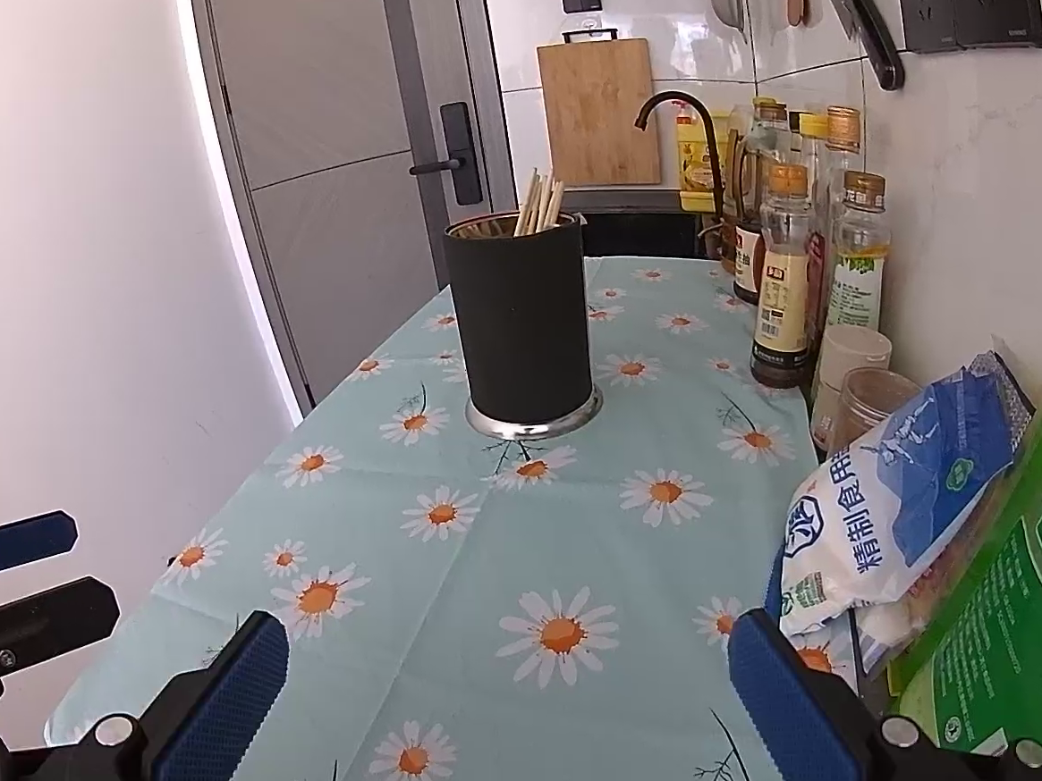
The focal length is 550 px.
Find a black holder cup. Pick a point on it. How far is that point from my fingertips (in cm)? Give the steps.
Where the fingertips would meet: at (509, 618), depth ≈ 12.9 cm
Black holder cup: at (518, 290), depth ≈ 37.7 cm
Forward = object depth − fingertip depth = 37.7 − 12.9 = 24.8 cm
Right of the fingertips ≈ 0.9 cm
Down from the fingertips ≈ -16.2 cm
Distance = √(forward² + right² + down²) = √(24.8² + 0.9² + (-16.2)²) = 29.6 cm
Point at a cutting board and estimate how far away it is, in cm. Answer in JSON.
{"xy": [597, 84], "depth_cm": 101.2}
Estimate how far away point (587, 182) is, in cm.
117.1
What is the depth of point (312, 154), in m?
1.338
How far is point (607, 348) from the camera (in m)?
0.556
